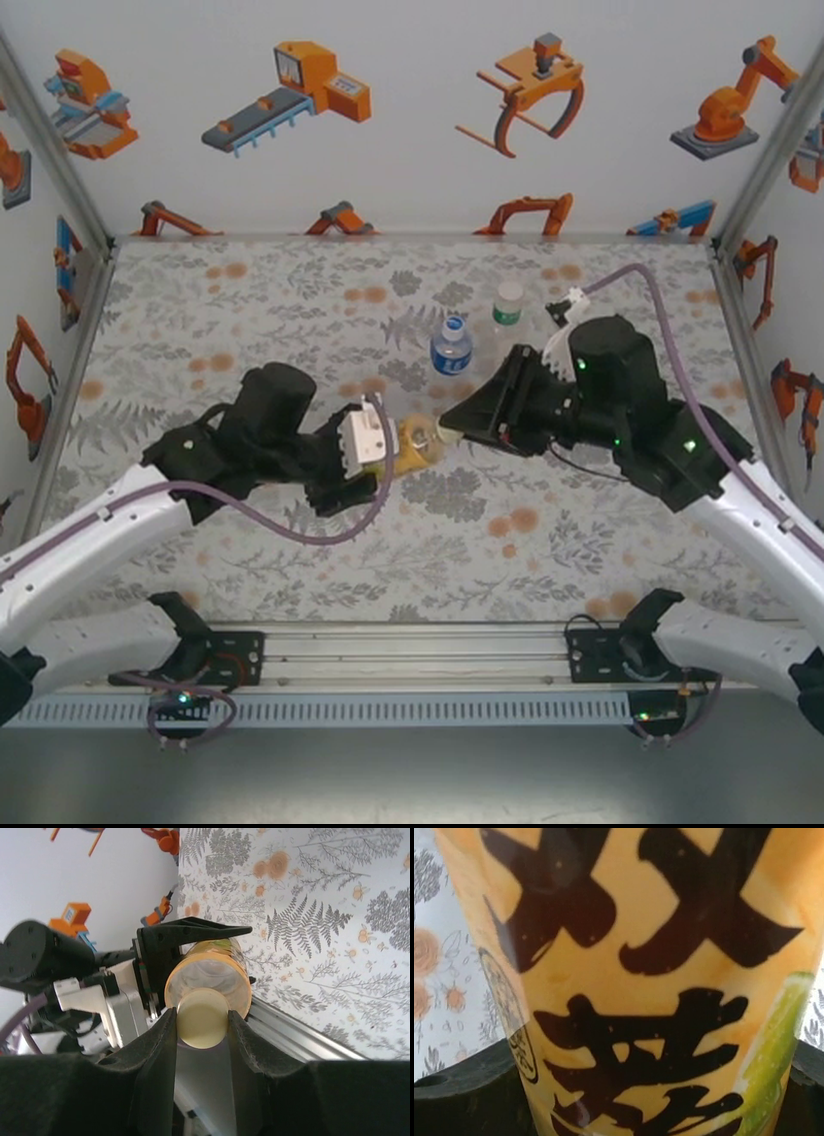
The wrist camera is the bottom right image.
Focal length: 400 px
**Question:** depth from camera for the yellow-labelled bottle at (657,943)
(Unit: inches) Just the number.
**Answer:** 2

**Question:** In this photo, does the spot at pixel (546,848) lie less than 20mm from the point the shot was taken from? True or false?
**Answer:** False

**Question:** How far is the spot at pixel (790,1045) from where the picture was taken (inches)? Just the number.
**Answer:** 3

